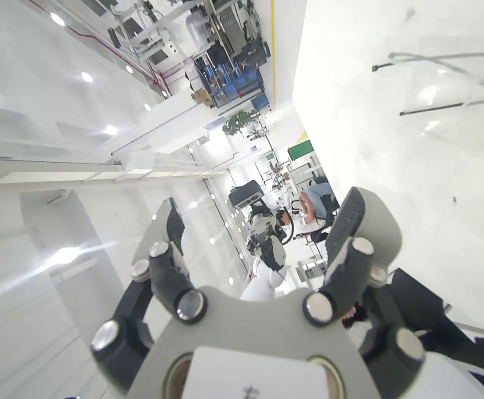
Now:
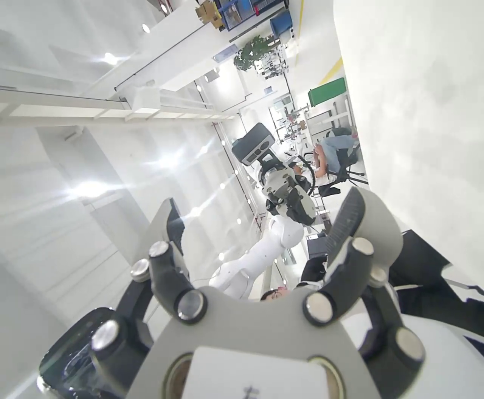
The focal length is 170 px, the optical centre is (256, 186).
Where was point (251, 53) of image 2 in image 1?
[237, 122]
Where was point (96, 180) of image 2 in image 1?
[72, 244]
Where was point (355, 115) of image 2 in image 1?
[323, 167]
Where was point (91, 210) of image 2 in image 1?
[58, 282]
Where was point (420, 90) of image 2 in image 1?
[356, 150]
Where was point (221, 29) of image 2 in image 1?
[211, 107]
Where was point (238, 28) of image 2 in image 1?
[225, 106]
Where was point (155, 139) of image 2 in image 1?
[144, 197]
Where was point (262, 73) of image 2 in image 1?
[247, 136]
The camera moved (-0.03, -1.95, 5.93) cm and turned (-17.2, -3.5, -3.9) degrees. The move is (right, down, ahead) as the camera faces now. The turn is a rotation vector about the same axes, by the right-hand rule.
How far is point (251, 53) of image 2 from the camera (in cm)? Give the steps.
Same point in image 1: (237, 122)
Lens distortion: small
With the camera's turn undone = (237, 122) rotated by (17.2, 3.5, 3.9) degrees = (252, 53)
Disparity in x = 252 - 251 = 1 px, too small to triangulate
Depth ~ 484.9 cm
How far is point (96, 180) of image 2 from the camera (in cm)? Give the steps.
Same point in image 1: (72, 244)
Lens distortion: small
With the camera's turn undone = (72, 244) rotated by (17.2, 3.5, 3.9) degrees = (99, 178)
Disparity in x = 99 - 96 = 3 px, too small to triangulate
Depth ~ 429.8 cm
